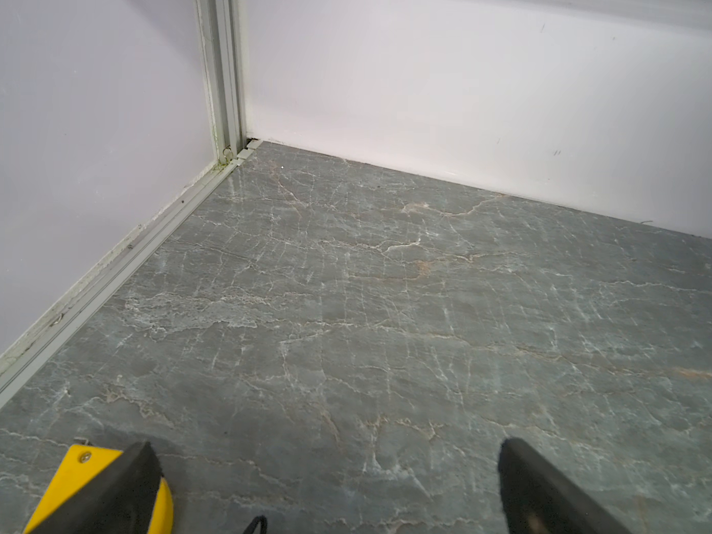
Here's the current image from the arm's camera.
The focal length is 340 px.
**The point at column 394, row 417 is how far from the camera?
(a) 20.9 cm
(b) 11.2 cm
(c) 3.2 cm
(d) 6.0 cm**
(a) 20.9 cm

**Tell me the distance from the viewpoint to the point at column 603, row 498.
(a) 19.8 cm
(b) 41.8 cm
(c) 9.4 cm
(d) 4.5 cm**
(a) 19.8 cm

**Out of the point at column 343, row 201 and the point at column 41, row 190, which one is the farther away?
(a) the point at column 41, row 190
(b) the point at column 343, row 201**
(b) the point at column 343, row 201

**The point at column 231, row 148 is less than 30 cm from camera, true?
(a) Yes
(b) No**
(b) No

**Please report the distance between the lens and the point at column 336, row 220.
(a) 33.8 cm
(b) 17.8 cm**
(a) 33.8 cm

